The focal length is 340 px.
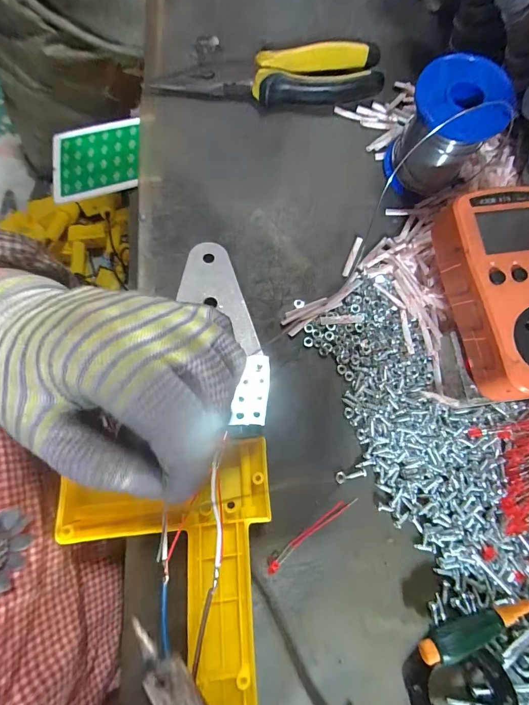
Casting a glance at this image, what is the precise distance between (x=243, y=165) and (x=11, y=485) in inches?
10.13

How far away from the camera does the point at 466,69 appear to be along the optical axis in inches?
8.44

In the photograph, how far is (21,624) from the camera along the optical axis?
0.552 feet

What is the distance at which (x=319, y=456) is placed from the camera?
8.97 inches

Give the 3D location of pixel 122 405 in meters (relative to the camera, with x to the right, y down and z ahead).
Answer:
(-0.047, 0.018, 0.114)

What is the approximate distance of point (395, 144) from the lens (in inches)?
10.71

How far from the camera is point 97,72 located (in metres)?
0.803

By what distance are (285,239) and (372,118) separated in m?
0.128

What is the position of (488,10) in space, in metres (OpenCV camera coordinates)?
(0.170, -0.259, 0.260)

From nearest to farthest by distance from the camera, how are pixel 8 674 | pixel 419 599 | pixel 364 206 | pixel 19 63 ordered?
pixel 8 674 → pixel 419 599 → pixel 364 206 → pixel 19 63

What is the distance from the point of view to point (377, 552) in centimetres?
21.5

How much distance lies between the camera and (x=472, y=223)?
196 mm

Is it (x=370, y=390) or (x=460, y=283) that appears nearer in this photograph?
(x=460, y=283)

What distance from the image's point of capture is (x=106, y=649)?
0.710 feet

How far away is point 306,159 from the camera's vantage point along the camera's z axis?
27.4 centimetres

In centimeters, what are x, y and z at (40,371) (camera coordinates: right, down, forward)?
(-7.9, 0.7, 12.3)

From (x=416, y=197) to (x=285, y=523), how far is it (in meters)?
0.255

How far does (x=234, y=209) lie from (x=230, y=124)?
7.3 centimetres

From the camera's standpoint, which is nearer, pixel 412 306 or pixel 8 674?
pixel 8 674

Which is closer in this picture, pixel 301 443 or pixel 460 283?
pixel 460 283

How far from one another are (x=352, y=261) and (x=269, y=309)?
2.90 inches

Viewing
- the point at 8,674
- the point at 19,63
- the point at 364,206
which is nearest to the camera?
the point at 8,674

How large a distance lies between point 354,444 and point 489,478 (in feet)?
0.292
